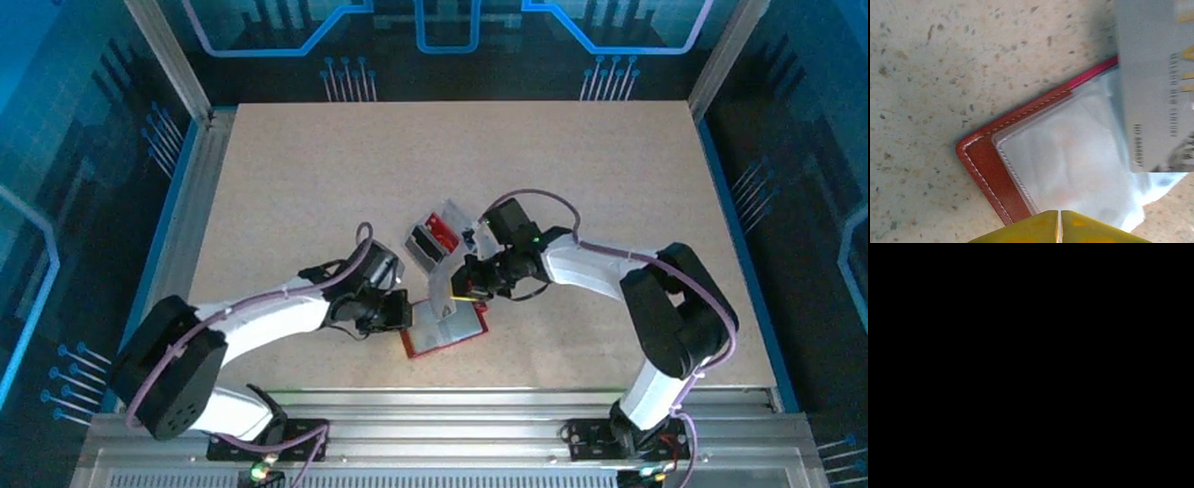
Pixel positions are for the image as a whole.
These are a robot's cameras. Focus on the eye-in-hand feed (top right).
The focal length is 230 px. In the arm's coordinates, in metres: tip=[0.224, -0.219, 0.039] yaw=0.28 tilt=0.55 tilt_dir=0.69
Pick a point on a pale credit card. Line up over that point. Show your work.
Pale credit card: pixel (1179, 86)
Going straight down, the gripper lands at: (1034, 193)
Error right in the picture: about 0.056 m
Error up in the picture: about 0.054 m
Picture right, in the arm's axes = (cos(yaw), sin(yaw)) = (cos(0.28), sin(0.28)) = (0.961, 0.276)
Picture up, in the arm's axes = (-sin(yaw), cos(yaw)) = (-0.276, 0.961)
Move = error right * picture right + error up * picture up = 0.056 * (0.961, 0.276) + 0.054 * (-0.276, 0.961) = (0.039, 0.067) m
Goal = tip + move = (0.224, -0.219) + (0.039, 0.067) = (0.263, -0.152) m
Distance to move = sqrt(0.039^2 + 0.067^2) = 0.078 m
Lined up before moving (within 0.02 m)? 0.078 >= 0.02, so no
